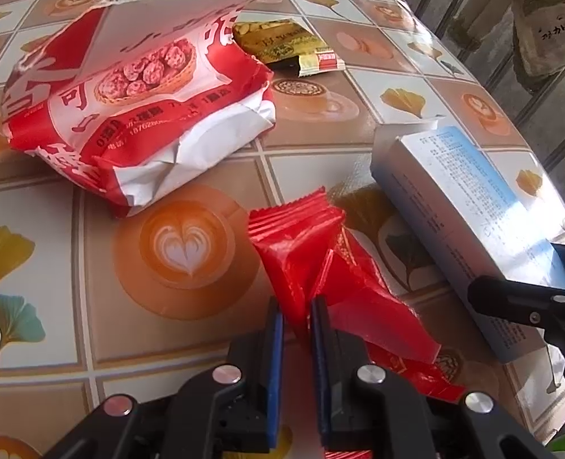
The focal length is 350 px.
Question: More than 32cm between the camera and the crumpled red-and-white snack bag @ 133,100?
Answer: No.

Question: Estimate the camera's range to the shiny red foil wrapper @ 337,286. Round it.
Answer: 12cm.

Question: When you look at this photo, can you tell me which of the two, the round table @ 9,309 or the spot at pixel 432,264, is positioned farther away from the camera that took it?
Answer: The spot at pixel 432,264.

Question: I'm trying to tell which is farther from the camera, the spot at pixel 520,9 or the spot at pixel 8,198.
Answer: The spot at pixel 520,9.

